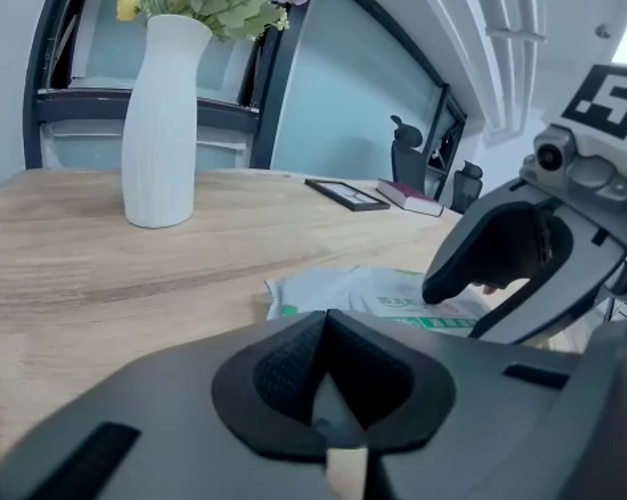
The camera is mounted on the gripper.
farther target (the point at (160, 260), the point at (383, 131)): The point at (383, 131)
foreground pick, the point at (371, 199) vs the point at (423, 267): The point at (423, 267)
camera range to the point at (494, 138): 221.9 centimetres
camera-to-point at (296, 97) distance: 80.4 centimetres
measured depth of the point at (505, 210): 10.1 centimetres
